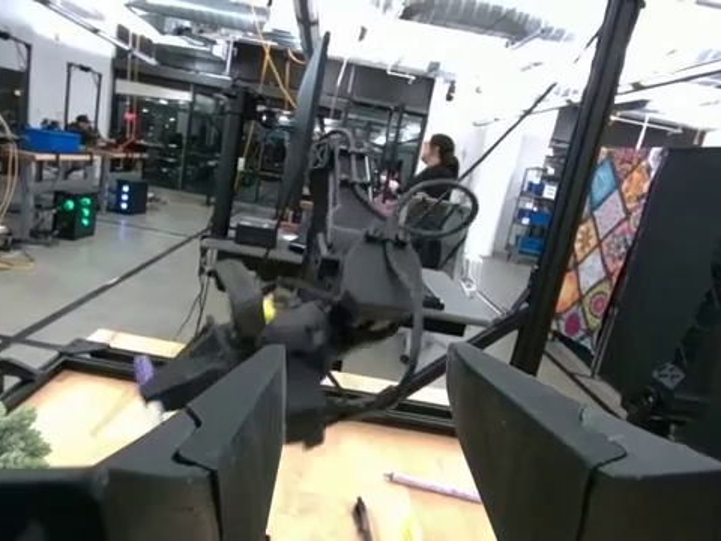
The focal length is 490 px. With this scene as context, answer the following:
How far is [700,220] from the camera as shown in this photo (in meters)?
3.041

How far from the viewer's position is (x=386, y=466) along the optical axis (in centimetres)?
68.0

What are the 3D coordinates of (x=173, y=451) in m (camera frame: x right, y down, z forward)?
(-0.024, 0.023, 0.059)

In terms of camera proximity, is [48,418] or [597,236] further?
[597,236]

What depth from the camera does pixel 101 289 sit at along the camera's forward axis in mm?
3407

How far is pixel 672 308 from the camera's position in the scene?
3078 millimetres

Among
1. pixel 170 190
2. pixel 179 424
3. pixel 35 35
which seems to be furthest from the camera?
pixel 170 190

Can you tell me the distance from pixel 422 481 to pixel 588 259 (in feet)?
11.942

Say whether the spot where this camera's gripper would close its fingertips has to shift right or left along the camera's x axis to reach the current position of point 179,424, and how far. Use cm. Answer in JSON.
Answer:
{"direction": "left", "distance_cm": 2.6}

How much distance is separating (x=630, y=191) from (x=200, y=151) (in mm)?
4345

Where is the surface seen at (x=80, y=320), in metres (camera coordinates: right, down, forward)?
(-1.721, 0.309, 2.833)

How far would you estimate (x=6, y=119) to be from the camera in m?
3.932

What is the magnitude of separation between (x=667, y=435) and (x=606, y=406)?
8.652 ft

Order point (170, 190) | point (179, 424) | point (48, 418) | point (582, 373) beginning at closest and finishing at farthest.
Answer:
point (179, 424)
point (48, 418)
point (582, 373)
point (170, 190)

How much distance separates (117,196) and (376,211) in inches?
228.44

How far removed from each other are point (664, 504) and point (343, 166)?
529 mm

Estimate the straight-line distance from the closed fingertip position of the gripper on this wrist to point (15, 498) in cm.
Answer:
8.1

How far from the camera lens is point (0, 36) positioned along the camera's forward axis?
440.3cm

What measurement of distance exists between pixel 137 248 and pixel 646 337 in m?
4.334

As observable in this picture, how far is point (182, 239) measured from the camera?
17.317ft

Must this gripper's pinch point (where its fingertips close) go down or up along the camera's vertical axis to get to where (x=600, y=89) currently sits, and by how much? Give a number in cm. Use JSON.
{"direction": "up", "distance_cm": 27.0}

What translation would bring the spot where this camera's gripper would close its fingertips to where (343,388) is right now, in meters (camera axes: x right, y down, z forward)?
(-0.032, 0.184, 0.733)

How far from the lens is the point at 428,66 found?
535.1 centimetres

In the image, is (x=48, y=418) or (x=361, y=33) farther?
(x=361, y=33)

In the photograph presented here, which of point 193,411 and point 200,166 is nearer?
point 193,411

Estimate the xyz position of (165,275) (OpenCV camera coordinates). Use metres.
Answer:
(-1.664, 0.044, 4.021)

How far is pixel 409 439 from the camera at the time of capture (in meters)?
0.761
